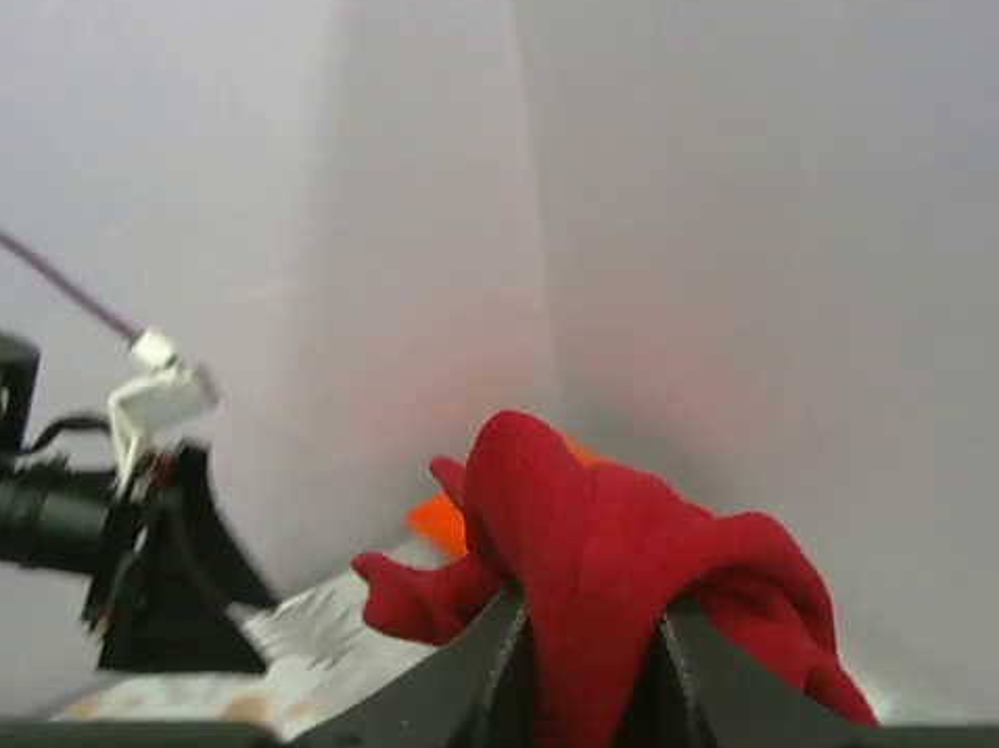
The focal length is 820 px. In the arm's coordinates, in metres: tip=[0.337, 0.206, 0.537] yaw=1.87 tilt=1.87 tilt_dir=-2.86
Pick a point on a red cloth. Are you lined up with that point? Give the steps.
Red cloth: pixel (602, 544)
Going straight down, the gripper lands at: (592, 584)
Gap right in the picture ≈ 0.004 m
Gap up in the picture ≈ -0.019 m, after correcting for the viewing angle (in raw pixels, the point is above the landing spot)
Picture right, in the arm's axes = (cos(yaw), sin(yaw)) = (cos(1.87), sin(1.87)) = (-0.295, 0.956)
Picture up, in the arm's axes = (-sin(yaw), cos(yaw)) = (-0.956, -0.295)
Move = gap right · picture right + gap up · picture up = 0.004 · (-0.295, 0.956) + (-0.019) · (-0.956, -0.295) = (0.017, 0.009) m
New position = tip + move = (0.337, 0.206) + (0.017, 0.009) = (0.354, 0.215) m
Length of the move = √(0.017² + 0.009²) = 0.019 m
Lined up (within 0.02 m)? 0.019 < 0.02, so yes
